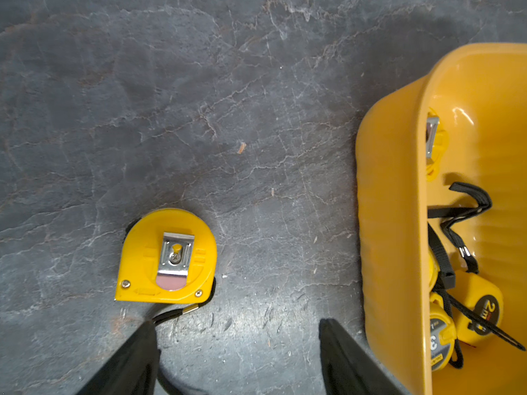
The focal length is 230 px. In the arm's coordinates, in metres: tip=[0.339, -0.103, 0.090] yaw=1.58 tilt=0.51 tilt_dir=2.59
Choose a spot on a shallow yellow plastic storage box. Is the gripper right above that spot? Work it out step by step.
Shallow yellow plastic storage box: at (494, 89)
Where the gripper would land: (210, 283)
Gap right in the image: about 0.231 m
Gap up in the image: about 0.132 m
Image right, in the arm's axes = (cos(yaw), sin(yaw)) = (cos(1.58), sin(1.58)) = (-0.009, 1.000)
Image up, in the arm's axes = (-sin(yaw), cos(yaw)) = (-1.000, -0.009)
Move = gap right * image right + gap up * image up = 0.231 * (-0.009, 1.000) + 0.132 * (-1.000, -0.009) = (-0.134, 0.230) m
Goal = tip + move = (0.339, -0.103) + (-0.134, 0.230) = (0.205, 0.127) m
Length of the move = sqrt((-0.134)^2 + 0.230^2) = 0.266 m
Lined up (within 0.02 m)? 0.266 >= 0.02, so no
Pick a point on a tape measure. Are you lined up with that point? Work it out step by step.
Tape measure: at (443, 327)
Where the gripper would land: (210, 283)
Gap right in the image: about 0.189 m
Gap up in the image: about -0.051 m
Image right, in the arm's axes = (cos(yaw), sin(yaw)) = (cos(1.58), sin(1.58)) = (-0.009, 1.000)
Image up, in the arm's axes = (-sin(yaw), cos(yaw)) = (-1.000, -0.009)
Move = gap right * image right + gap up * image up = 0.189 * (-0.009, 1.000) + (-0.051) * (-1.000, -0.009) = (0.049, 0.189) m
Goal = tip + move = (0.339, -0.103) + (0.049, 0.189) = (0.388, 0.086) m
Length of the move = sqrt(0.049^2 + 0.189^2) = 0.195 m
Lined up (within 0.02 m)? 0.195 >= 0.02, so no
